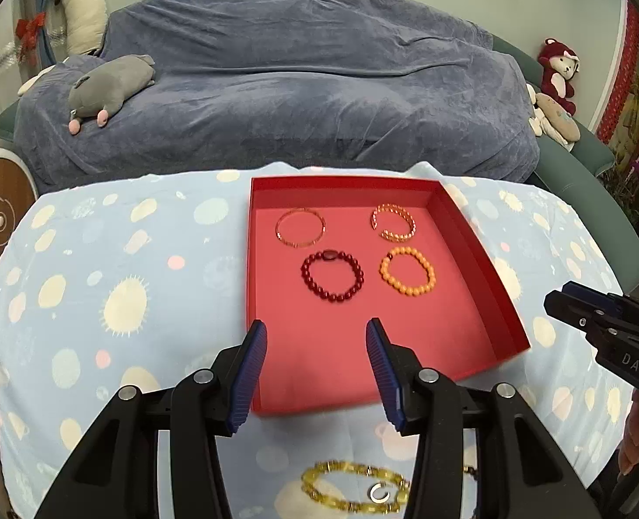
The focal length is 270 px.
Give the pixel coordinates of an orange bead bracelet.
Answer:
[407,275]

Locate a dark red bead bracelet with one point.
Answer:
(333,276)

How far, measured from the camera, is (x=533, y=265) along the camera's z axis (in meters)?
0.321

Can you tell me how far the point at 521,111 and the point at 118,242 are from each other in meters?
1.565

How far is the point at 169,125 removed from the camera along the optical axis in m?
0.653

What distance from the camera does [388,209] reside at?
344 millimetres

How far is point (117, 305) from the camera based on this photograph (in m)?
0.218

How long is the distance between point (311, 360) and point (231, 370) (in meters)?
0.143

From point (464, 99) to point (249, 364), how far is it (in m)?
1.251

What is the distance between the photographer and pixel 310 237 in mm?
303

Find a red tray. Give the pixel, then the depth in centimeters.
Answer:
(481, 250), 25.6 centimeters

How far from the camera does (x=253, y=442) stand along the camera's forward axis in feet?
0.549

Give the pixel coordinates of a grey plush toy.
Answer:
(109,86)

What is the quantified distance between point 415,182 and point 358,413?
0.276 m

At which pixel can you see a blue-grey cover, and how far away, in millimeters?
(293, 80), 807 millimeters

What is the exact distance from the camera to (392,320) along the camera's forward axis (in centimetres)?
24.8

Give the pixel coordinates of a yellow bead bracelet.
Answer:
(354, 486)

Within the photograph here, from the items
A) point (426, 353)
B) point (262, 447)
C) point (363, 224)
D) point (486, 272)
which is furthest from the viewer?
point (363, 224)

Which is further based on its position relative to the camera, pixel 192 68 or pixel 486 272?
pixel 192 68

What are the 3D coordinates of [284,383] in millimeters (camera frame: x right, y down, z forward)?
(-28, 100, 200)

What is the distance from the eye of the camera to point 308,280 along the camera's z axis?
0.855ft

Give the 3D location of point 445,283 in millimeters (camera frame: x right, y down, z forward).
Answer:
(143, 27, 281)

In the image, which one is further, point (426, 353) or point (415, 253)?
point (415, 253)
